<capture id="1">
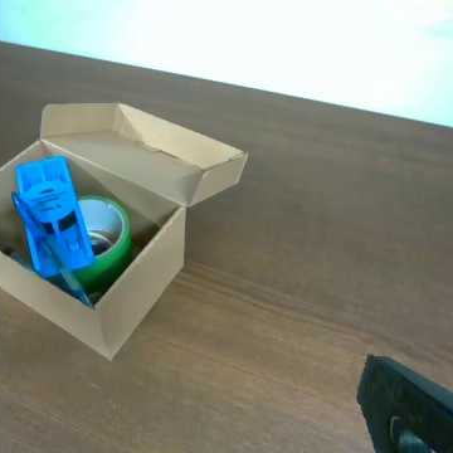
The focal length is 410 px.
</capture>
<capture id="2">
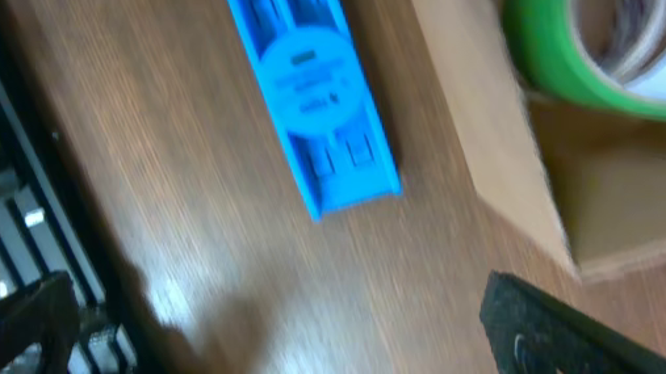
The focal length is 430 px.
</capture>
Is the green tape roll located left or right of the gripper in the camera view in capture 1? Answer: left
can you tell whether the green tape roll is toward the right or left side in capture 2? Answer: right
